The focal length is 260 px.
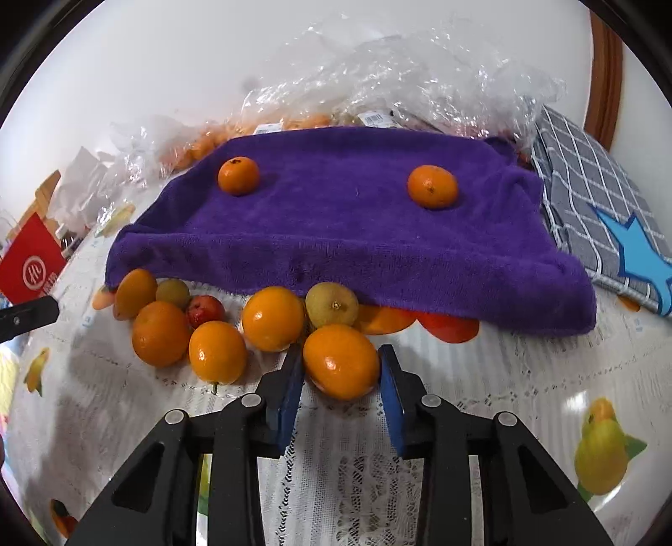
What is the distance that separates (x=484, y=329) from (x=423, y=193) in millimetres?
112

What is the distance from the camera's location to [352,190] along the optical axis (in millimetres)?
223

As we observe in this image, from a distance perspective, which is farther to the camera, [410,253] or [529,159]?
[529,159]

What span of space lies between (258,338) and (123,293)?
124 mm

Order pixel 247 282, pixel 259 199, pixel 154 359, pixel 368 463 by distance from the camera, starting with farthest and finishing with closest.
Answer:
pixel 259 199 → pixel 247 282 → pixel 154 359 → pixel 368 463

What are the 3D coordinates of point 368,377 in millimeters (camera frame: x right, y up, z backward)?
(12, -38, -102)

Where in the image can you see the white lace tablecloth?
[483, 378]

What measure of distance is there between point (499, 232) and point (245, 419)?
0.202 metres

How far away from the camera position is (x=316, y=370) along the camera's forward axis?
105 mm

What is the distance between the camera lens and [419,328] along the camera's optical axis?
0.453ft

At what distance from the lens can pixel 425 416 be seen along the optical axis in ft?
0.237

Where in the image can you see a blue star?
(640, 253)

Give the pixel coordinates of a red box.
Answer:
(32, 264)

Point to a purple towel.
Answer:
(357, 235)

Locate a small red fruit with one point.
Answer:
[206,309]

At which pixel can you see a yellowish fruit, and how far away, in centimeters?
[332, 305], 12.4 centimeters

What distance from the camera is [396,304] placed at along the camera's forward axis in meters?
0.144

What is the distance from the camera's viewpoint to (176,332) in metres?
0.125

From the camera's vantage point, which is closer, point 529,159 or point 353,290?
point 353,290

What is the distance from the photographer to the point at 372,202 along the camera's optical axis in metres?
0.208

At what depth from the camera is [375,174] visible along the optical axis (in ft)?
0.791

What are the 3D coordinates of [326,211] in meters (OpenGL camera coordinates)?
(-0.012, 0.060, -0.205)
